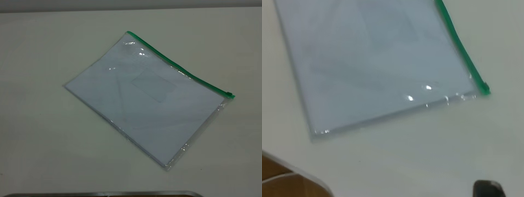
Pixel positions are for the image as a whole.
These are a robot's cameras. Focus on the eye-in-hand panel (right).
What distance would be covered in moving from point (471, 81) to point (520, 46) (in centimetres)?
10.0

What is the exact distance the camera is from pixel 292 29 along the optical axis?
581 mm

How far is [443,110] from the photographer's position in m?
0.53

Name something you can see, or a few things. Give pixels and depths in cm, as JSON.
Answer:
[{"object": "zipper", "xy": [455, 36], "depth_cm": 59.1}, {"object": "bag", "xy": [369, 37], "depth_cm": 57.9}]

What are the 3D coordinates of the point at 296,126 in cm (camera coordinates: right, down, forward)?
(-11.5, 3.4, 50.7)

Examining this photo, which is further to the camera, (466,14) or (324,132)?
(466,14)

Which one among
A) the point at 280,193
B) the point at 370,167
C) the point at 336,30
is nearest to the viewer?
the point at 370,167

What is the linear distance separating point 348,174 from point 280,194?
76.7cm

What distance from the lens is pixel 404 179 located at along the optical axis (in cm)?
48.0

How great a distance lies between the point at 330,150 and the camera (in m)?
0.49

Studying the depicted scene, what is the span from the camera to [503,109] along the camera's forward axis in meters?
0.54

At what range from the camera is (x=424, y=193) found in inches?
18.63

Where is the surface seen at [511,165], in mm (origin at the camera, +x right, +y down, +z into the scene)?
(142, 81, 496)

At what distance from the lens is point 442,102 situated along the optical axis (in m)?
0.54

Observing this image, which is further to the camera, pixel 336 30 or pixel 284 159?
pixel 336 30

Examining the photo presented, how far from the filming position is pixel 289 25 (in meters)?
0.58

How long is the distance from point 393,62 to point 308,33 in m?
0.12

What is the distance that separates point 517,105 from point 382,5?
0.24 meters
